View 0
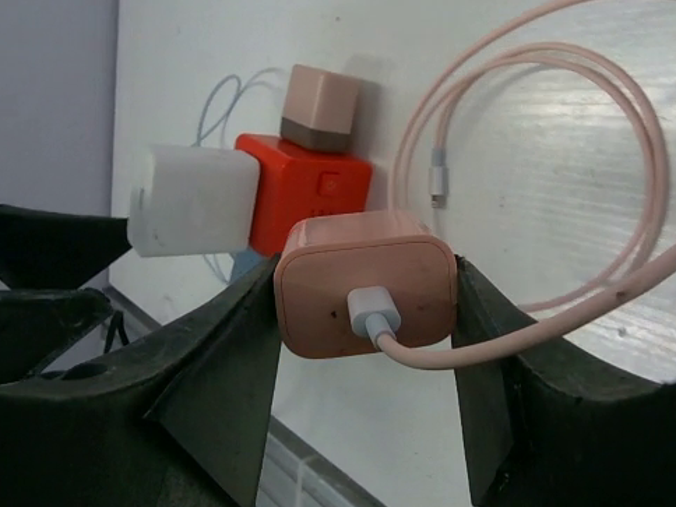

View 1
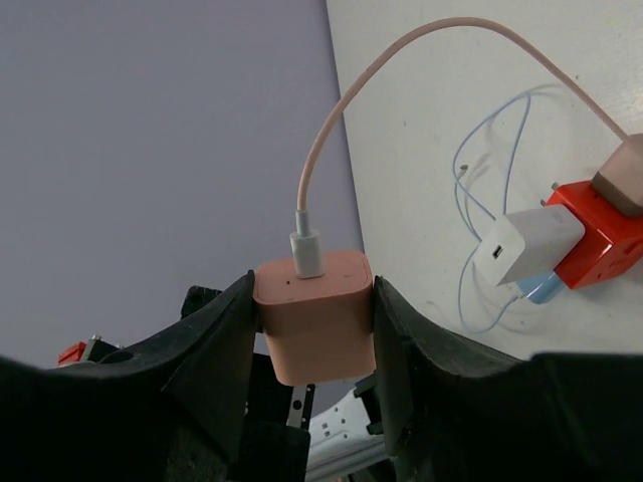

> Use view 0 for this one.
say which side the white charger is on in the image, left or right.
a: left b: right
a
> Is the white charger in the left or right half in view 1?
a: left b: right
b
